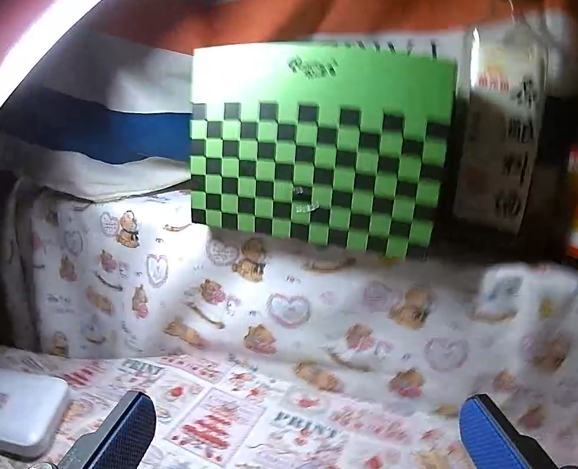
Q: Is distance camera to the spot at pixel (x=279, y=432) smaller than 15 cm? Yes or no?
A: no
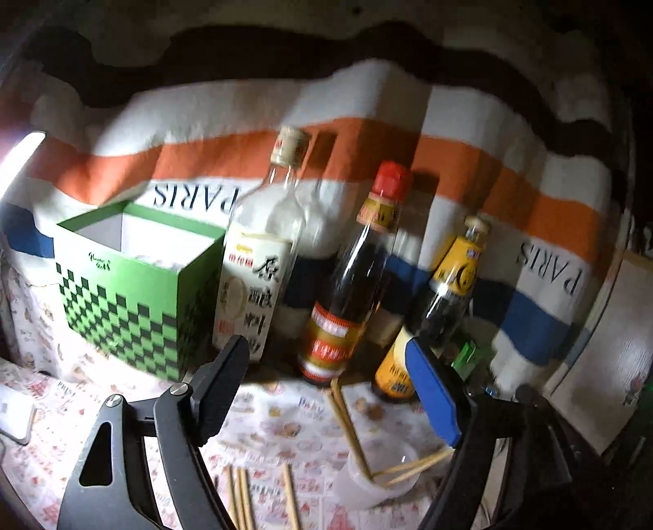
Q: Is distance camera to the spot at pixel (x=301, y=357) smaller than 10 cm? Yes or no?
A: no
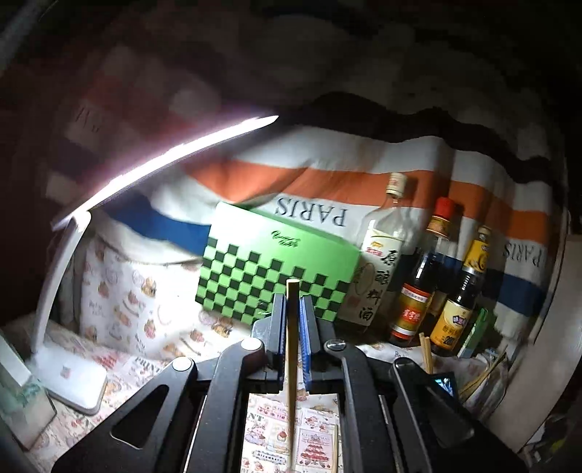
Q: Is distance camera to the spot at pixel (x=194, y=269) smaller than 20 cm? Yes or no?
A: no
